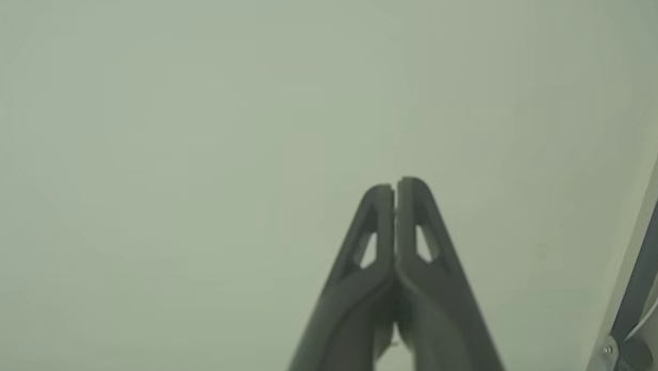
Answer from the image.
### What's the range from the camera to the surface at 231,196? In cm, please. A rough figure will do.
78

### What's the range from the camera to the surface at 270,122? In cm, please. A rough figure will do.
71

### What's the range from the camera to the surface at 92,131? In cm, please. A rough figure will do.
72

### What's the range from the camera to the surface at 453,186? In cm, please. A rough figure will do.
76

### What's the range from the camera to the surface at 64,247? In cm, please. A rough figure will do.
83

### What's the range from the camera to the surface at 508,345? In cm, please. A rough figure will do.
96

